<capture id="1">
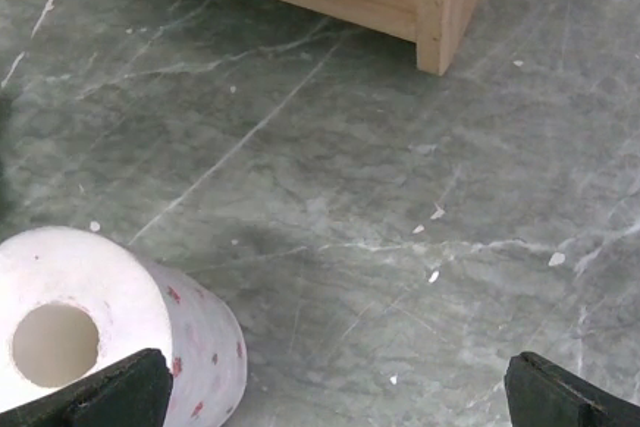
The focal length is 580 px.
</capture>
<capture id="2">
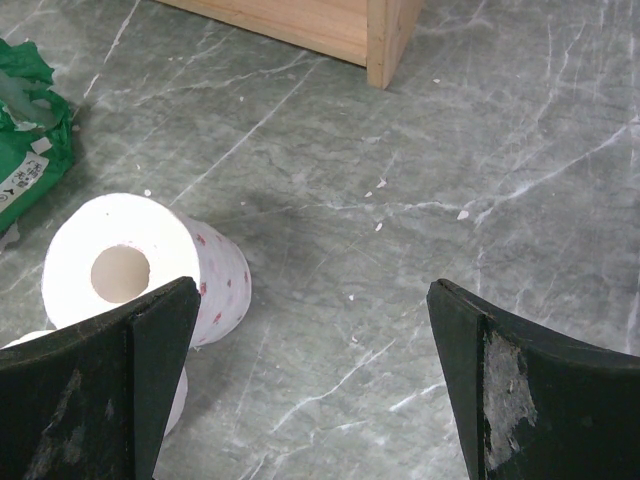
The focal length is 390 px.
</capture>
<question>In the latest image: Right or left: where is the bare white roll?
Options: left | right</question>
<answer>left</answer>
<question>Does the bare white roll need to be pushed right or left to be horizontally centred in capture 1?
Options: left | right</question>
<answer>right</answer>
